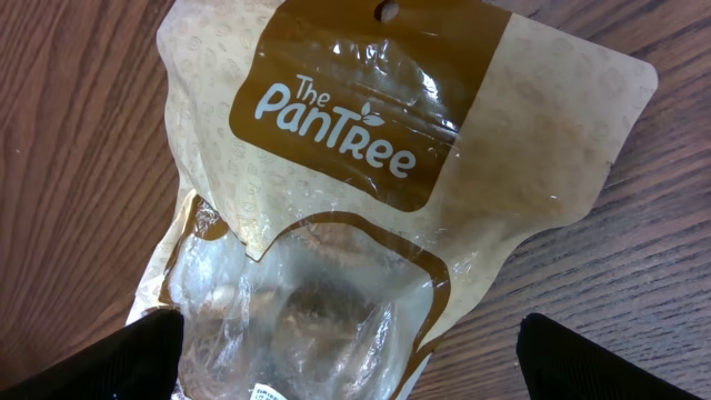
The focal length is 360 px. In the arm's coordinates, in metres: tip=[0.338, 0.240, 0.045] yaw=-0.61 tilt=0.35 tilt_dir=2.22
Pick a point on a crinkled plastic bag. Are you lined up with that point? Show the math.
Crinkled plastic bag: at (398, 132)
Spot straight below the gripper: (382, 274)
Error right in the picture ≈ 0.003 m
Error up in the picture ≈ 0.048 m
Picture right, in the arm's axes = (cos(yaw), sin(yaw)) = (cos(-0.61), sin(-0.61)) = (0.820, -0.573)
Picture up, in the arm's axes = (-sin(yaw), cos(yaw)) = (0.573, 0.820)
Move = error right × picture right + error up × picture up = 0.003 × (0.820, -0.573) + 0.048 × (0.573, 0.820) = (0.030, 0.038) m
Target = tip + move = (0.338, 0.240) + (0.030, 0.038) = (0.368, 0.278) m
Length of the move = √(0.030² + 0.038²) = 0.048 m
Lined up (within 0.02 m)? 0.048 ≥ 0.02, so no
